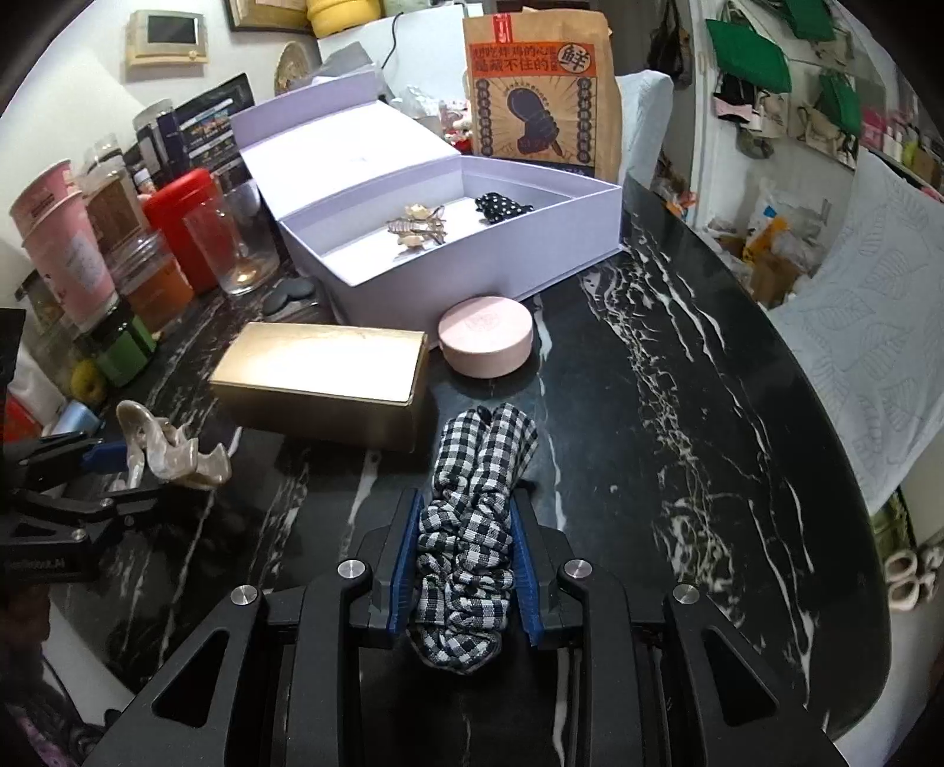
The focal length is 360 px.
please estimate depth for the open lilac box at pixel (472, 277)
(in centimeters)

~19.8 centimeters.

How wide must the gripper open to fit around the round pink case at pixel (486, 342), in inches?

~1.9 inches.

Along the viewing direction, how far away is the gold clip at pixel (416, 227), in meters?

~0.283 meters.

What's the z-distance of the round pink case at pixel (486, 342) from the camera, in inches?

~6.9 inches.

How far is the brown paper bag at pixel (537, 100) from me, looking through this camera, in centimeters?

~27.3 centimeters.

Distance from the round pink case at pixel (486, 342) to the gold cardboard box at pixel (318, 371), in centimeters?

~8.0 centimeters.

